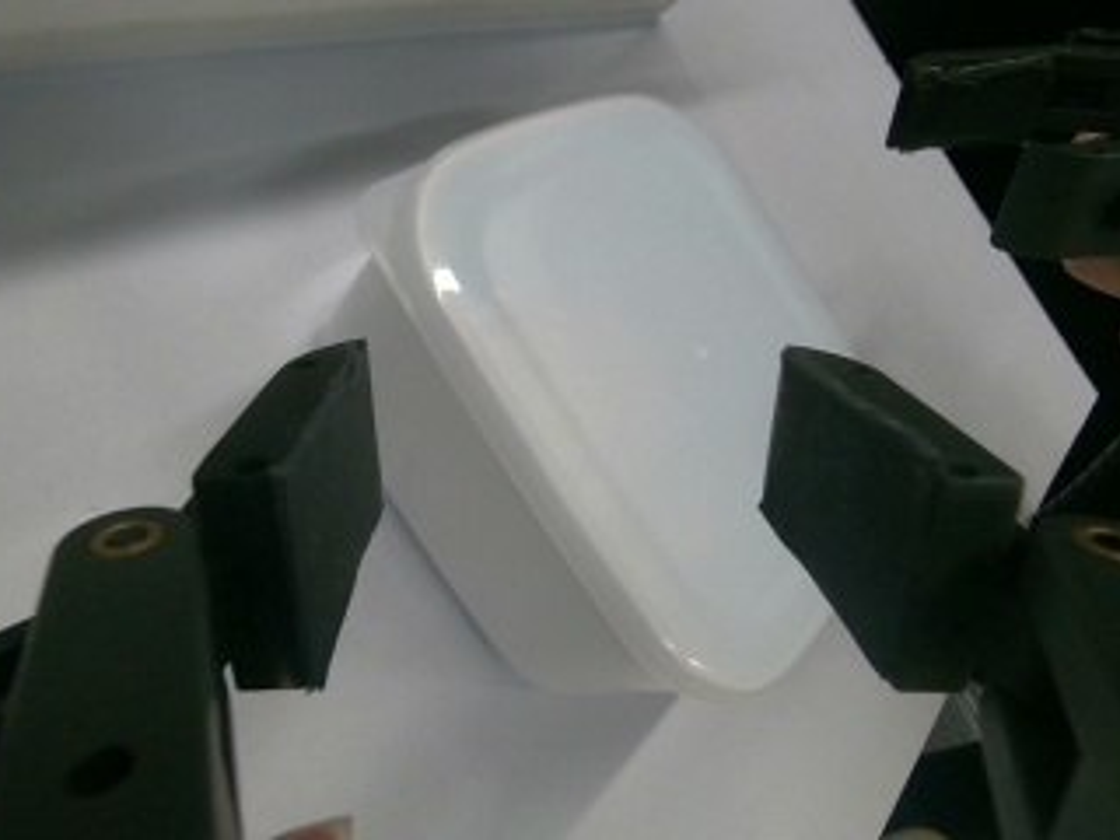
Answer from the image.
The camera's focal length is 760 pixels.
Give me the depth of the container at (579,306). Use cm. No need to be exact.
It's roughly 15 centimetres from the lens.
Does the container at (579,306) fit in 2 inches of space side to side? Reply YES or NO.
NO
